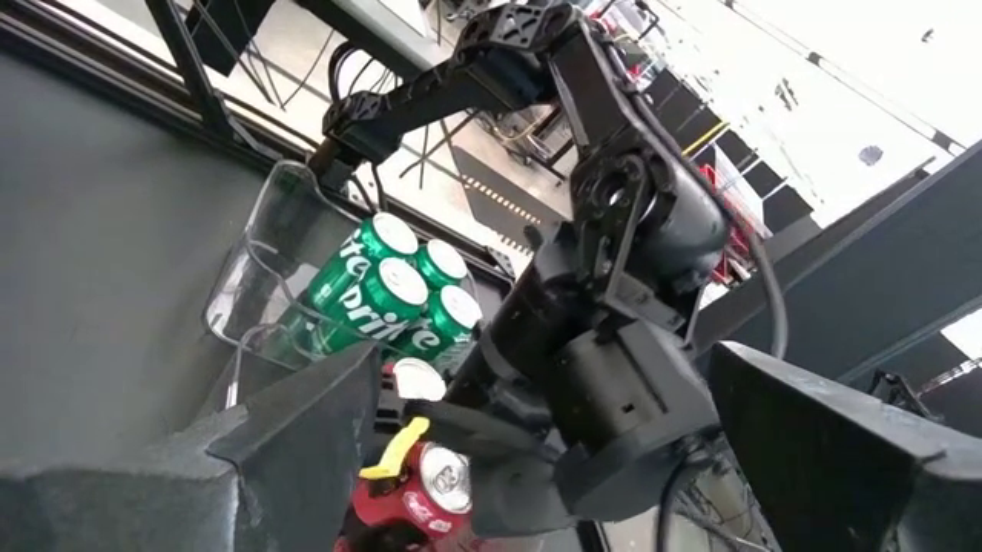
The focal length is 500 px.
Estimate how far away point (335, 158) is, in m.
0.643
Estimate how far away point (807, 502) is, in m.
0.076
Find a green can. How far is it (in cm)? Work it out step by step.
Pixel: (373, 312)
Opposite edges: (347, 290), (392, 338)
Apparent span = √((392 − 347)² + (338 − 290)²) = 66 px
Real span ≈ 6.0 cm
Distance = focal length × real span / apparent span = 500 × 6.0 / 66 = 45.5 cm
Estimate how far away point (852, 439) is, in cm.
6.7
